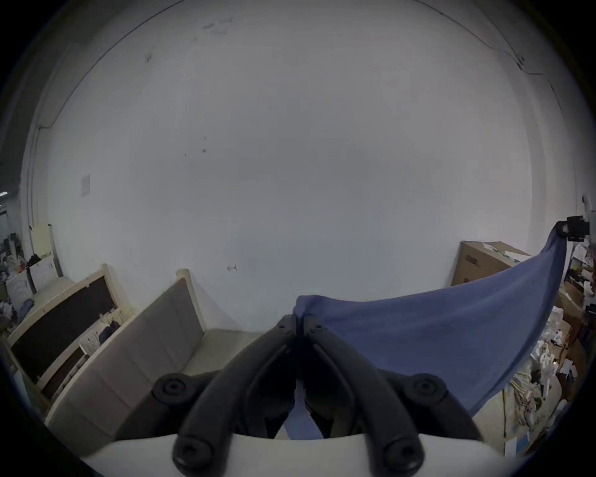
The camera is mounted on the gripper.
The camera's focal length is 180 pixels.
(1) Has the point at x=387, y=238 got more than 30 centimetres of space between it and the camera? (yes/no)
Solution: Yes.
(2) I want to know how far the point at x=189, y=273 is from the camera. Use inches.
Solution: I'd estimate 31.6 inches.
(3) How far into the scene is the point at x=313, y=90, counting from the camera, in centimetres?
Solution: About 56.6 centimetres.
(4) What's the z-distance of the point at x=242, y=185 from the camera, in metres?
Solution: Approximately 0.685 metres.
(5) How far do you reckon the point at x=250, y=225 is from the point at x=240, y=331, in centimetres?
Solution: Just about 60.6 centimetres.
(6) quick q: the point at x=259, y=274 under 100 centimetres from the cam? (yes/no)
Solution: Yes.
